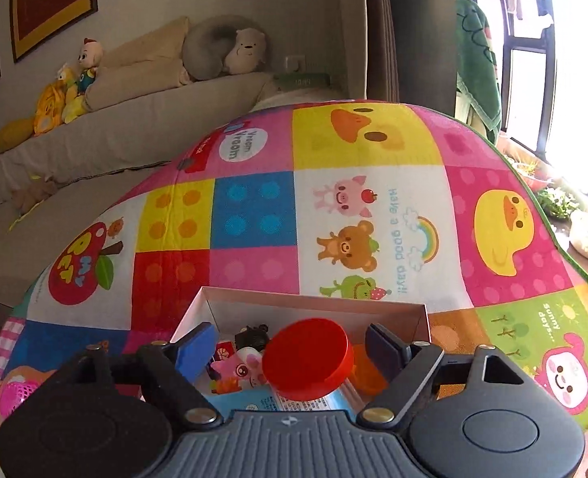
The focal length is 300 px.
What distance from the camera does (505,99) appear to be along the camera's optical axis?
2.169 metres

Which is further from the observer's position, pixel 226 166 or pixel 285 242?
pixel 226 166

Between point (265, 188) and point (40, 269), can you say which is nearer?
point (265, 188)

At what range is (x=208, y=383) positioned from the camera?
8.53 inches

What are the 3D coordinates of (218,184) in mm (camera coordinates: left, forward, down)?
(95, 369, -70)

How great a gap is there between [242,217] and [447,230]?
0.823ft

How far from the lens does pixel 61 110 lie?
102.8cm

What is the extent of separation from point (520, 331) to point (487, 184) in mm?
201

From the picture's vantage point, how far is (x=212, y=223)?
1.140 ft

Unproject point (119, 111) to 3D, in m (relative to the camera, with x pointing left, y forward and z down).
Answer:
(0.664, 0.936, -0.500)

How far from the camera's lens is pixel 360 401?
7.76 inches

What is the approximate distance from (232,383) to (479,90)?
4.393 ft

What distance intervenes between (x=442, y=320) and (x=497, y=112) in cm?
117.0

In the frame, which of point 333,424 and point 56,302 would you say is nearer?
point 333,424

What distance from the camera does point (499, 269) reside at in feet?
1.068

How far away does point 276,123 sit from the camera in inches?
17.04

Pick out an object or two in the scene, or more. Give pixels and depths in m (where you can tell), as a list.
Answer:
- blue packet (262, 402): 0.186 m
- red disc (308, 360)
- colourful play mat (254, 217): 0.349 m

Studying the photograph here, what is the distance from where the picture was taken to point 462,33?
34.55 inches
